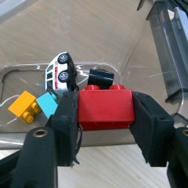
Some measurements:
delta depth the point at column 62, row 47 vs the toy car seen at column 59, row 74? Measure in cm. Roughly is fine.

Roughly 7 cm farther from the camera.

delta depth the point at column 16, row 59 vs the point at column 168, row 119? Measure in cm. Roughly is fine.

Roughly 20 cm farther from the camera.

delta depth the point at column 126, row 18 vs the point at column 111, row 159? Measure in cm. Roughly is fine.

Roughly 10 cm farther from the camera.

I want to know how far the point at column 110, row 47 is from the camera. Measure in cm. Roughly is fine.

It's 29 cm away.

The point at column 19, row 133 — depth? Measure in cm. Roughly is fine.

About 9 cm.

